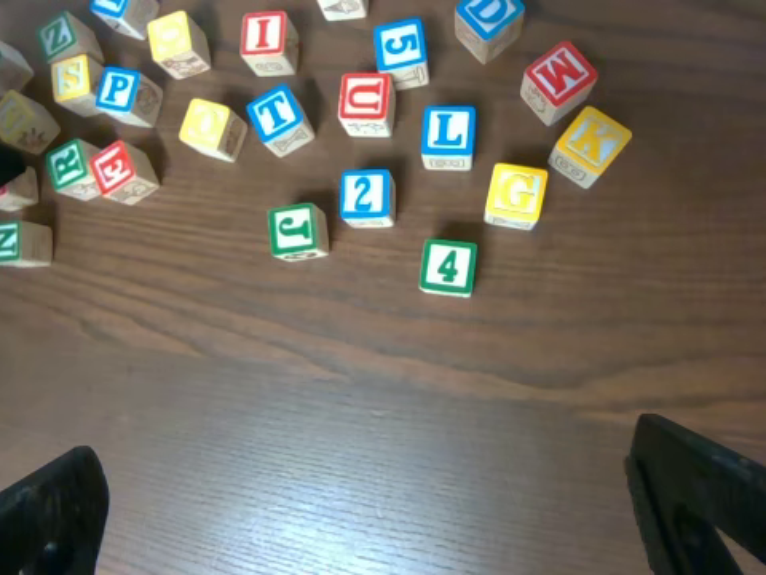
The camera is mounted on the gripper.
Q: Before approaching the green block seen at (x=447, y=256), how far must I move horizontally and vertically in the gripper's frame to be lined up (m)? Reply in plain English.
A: The sideways and vertical offset from the gripper's axis to the green block seen at (x=447, y=256) is 0.056 meters right and 0.039 meters down.
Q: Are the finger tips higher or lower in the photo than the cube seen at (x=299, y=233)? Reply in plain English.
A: In the photo, the finger tips appear lower than the cube seen at (x=299, y=233).
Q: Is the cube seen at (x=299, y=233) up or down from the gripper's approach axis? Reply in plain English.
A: To aim directly at the cube seen at (x=299, y=233), the end effector must shift, in its own frame, down.
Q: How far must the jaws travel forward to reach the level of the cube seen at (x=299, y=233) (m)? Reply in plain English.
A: In the gripper's forward direction, the gap from the tips to the cube seen at (x=299, y=233) measures 0.235 meters.
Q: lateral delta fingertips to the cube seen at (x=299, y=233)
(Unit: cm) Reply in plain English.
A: Relative to the jaws, the side-to-side position of the cube seen at (x=299, y=233) is 3.3 centimeters left.
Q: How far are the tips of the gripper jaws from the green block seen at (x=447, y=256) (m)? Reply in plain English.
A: From the fingertips, the distance to the green block seen at (x=447, y=256) comes to 0.221 meters.
